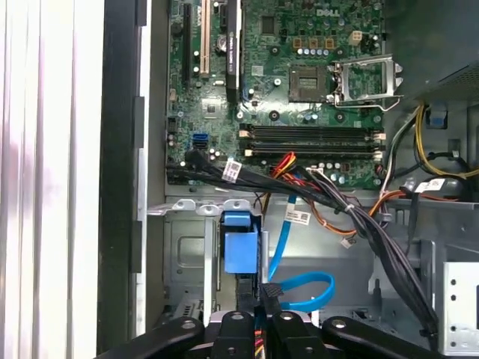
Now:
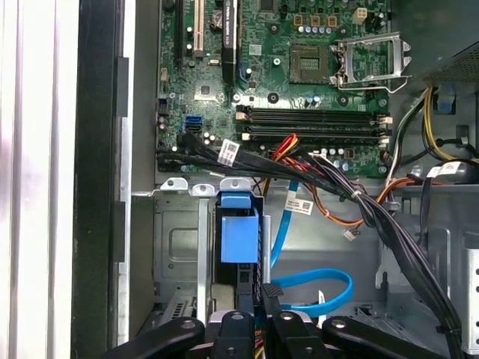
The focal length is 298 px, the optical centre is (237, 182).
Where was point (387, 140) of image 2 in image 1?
[380, 156]
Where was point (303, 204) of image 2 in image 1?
[301, 215]
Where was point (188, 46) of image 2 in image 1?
[195, 69]
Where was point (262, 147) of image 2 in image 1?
[263, 162]
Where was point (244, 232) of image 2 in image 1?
[244, 246]
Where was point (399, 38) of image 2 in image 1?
[391, 60]
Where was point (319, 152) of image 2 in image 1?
[316, 166]
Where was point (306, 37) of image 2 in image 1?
[305, 58]
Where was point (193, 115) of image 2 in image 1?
[200, 132]
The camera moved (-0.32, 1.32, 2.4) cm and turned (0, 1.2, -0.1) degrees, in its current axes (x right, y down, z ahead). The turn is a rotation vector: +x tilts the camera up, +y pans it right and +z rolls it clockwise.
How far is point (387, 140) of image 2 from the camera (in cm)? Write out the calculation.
In image 1: (380, 156)
Lens distortion: small
With the camera's turn undone = (380, 156) rotated by (0, -1.2, 0.1) degrees = (372, 156)
Disparity in y = 156 − 140 = 16 px
Pixels from centre = 156 − 182 = -26 px
Depth = (focal length × move down − pixels from centre × move ahead) / disparity = (298 × 1.32 − (-26) × 2.4) / 16 = (393.36 − (-62.4)) / 16 = 455.76 / 16 = 28.5 cm
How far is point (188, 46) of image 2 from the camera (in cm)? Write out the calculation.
In image 1: (195, 69)
Lens distortion: small
With the camera's turn undone = (195, 69) rotated by (0, -1.2, 0.1) degrees = (189, 69)
Disparity in y = 69 − 46 = 23 px
Pixels from centre = 69 − 182 = -113 px
Depth = (focal length × move down − pixels from centre × move ahead) / disparity = (298 × 1.32 − (-113) × 2.4) / 23 = (393.36 − (-271.2)) / 23 = 664.56 / 23 = 28.9 cm
